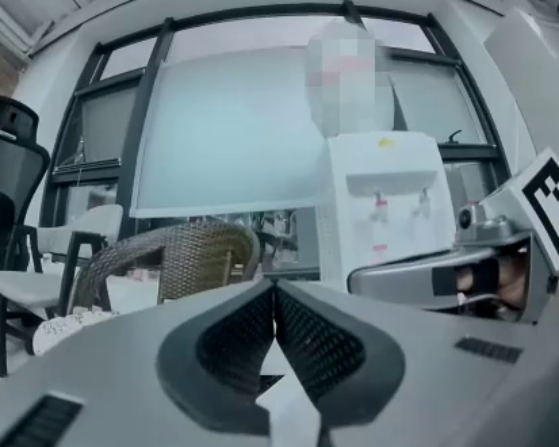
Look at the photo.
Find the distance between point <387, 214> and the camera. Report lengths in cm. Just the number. 45.4
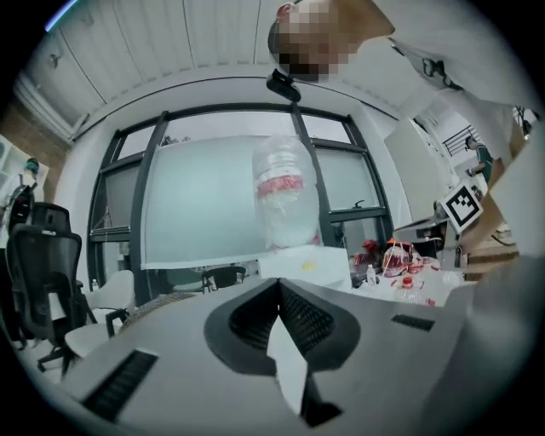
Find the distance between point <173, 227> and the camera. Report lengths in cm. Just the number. 94.4
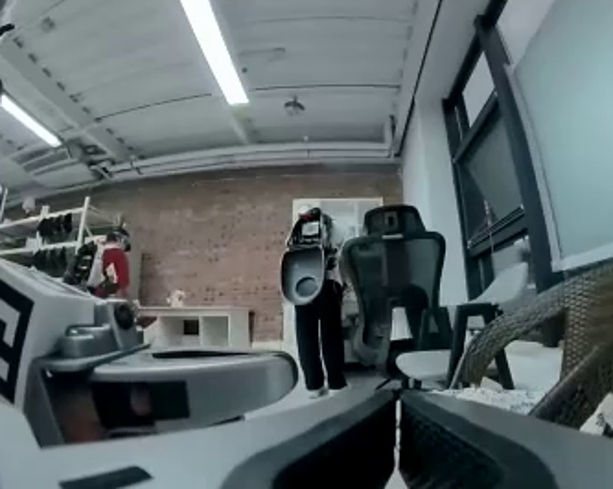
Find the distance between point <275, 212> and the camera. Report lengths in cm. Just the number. 361.7
